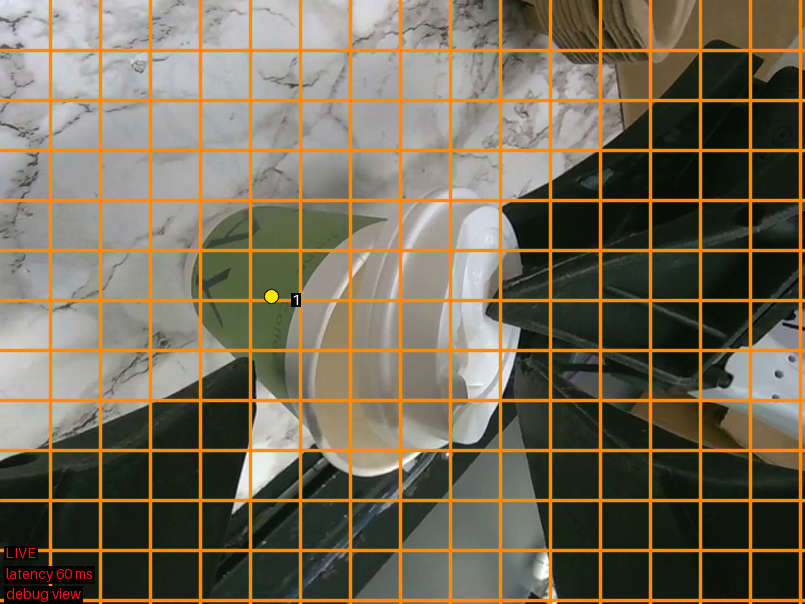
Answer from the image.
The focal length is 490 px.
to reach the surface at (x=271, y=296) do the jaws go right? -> no
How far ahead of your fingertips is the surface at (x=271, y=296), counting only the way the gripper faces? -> roughly 2.3 centimeters
